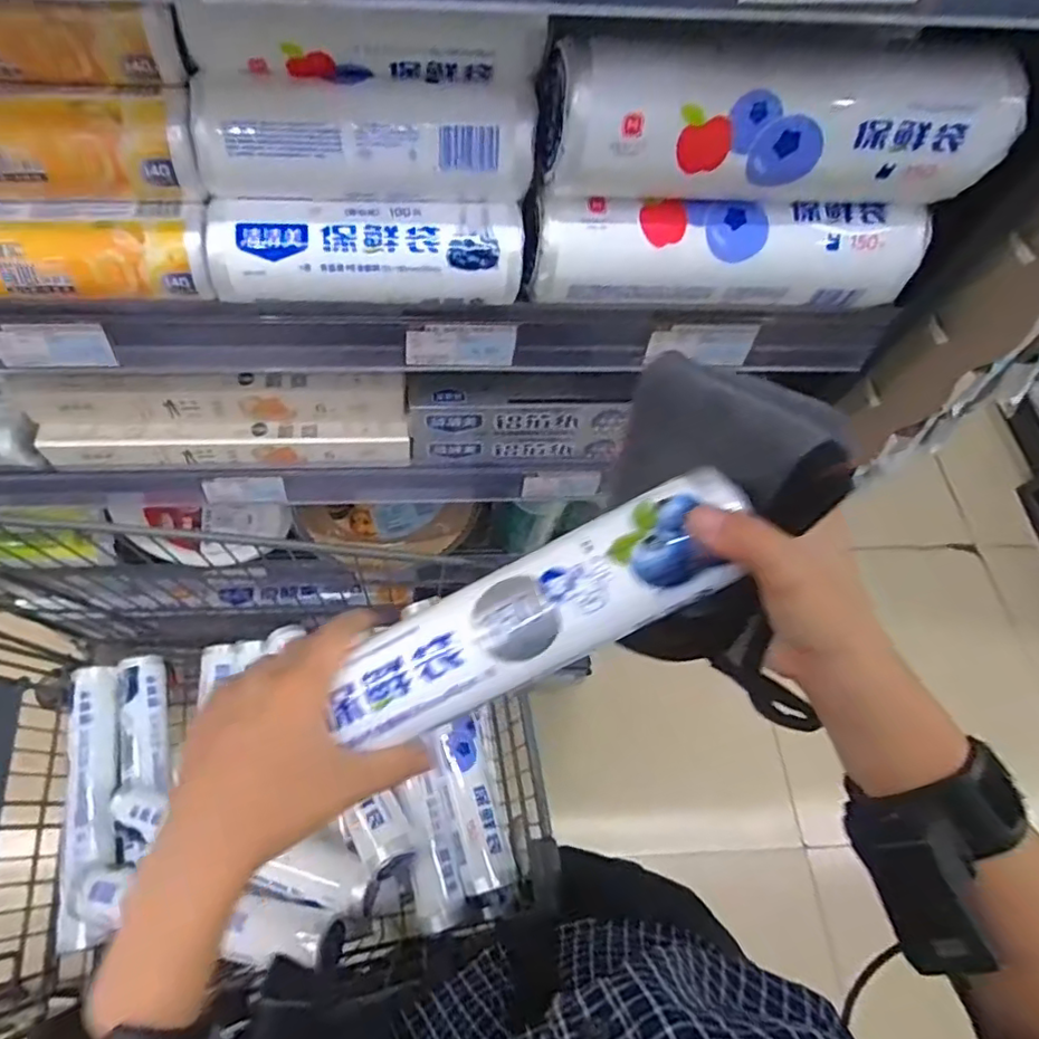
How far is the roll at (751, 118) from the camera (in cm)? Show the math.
Endpoints: (539, 115), (1025, 127)
Actual span: about 26.0 cm
Span in pixels = sqrt((1025 - 539)^2 + (127 - 115)^2) = 486 px
Focal length: about 650 px
Depth = focal length * actual span / span in pixels = 650 * 26.0 / 486 = 34.8 cm
